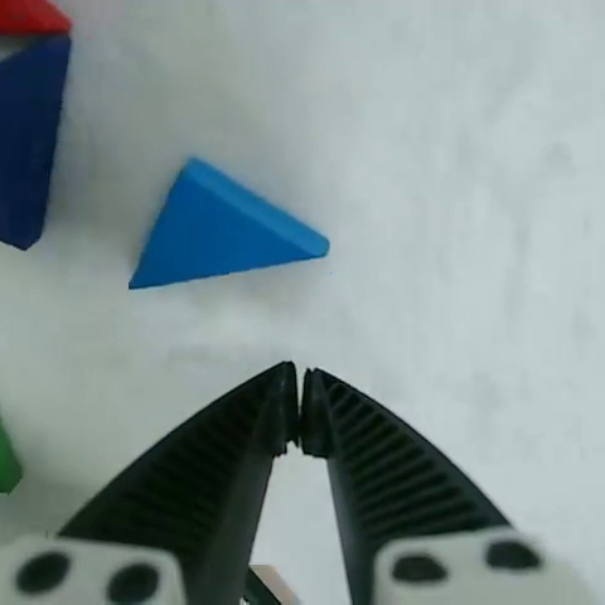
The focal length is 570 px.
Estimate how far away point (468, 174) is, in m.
0.117
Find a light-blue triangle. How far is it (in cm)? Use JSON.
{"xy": [217, 240], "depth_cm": 12.8}
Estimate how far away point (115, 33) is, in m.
0.111
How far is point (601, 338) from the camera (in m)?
0.133
